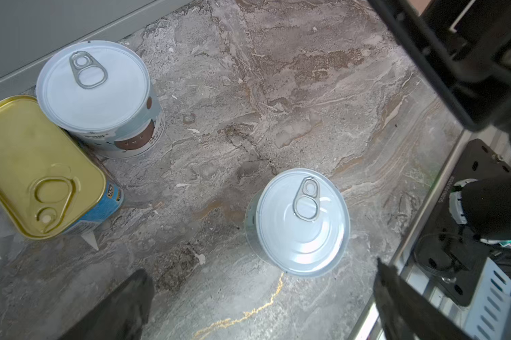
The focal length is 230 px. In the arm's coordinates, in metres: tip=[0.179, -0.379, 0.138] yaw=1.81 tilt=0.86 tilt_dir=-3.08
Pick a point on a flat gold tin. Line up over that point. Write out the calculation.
Flat gold tin: at (26, 165)
Spot straight below the gripper: (231, 261)
Gap right in the picture ~ -0.149 m
Gap up in the picture ~ 0.063 m
Picture right, in the arm's axes = (cos(yaw), sin(yaw)) = (cos(1.81), sin(1.81)) = (-0.237, 0.972)
Picture up, in the arm's axes = (-sin(yaw), cos(yaw)) = (-0.972, -0.237)
Move = gap right * picture right + gap up * picture up = -0.149 * (-0.237, 0.972) + 0.063 * (-0.972, -0.237) = (-0.026, -0.160) m
Target = tip + move = (0.179, -0.379) + (-0.026, -0.160) = (0.153, -0.539) m
Distance to move = sqrt((-0.026)**2 + (-0.160)**2) = 0.162 m
Lined up before the move (within 0.02 m)? 0.162 >= 0.02, so no
